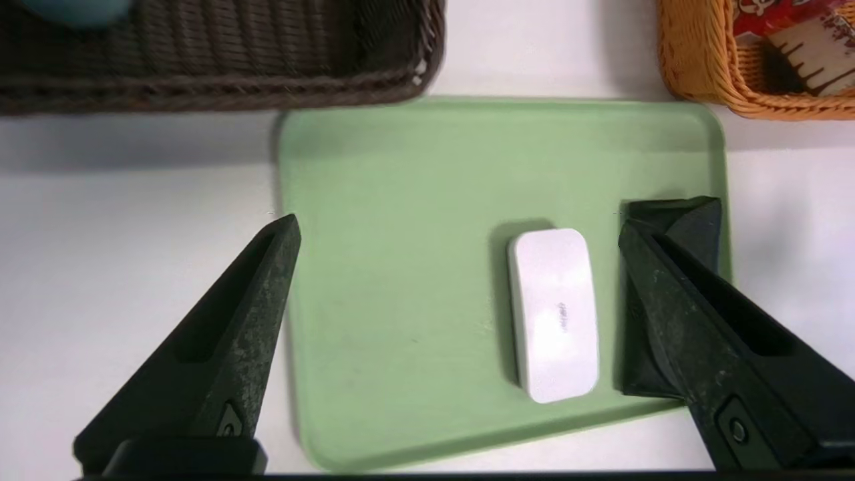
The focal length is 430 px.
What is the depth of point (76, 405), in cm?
27.5
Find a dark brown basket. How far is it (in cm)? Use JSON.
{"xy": [200, 54], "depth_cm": 28.8}
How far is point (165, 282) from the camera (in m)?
0.288
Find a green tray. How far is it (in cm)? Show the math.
Position in the image: (423, 179)
Endpoints: (499, 101), (518, 441)
Size in pixels = sqrt((518 - 499)**2 + (441 - 101)**2) = 341 px
Actual size ~ 27.3 cm
Depth = focal length * actual size / size in pixels = 430 * 27.3 / 341 = 34.4 cm
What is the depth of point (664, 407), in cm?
37.7
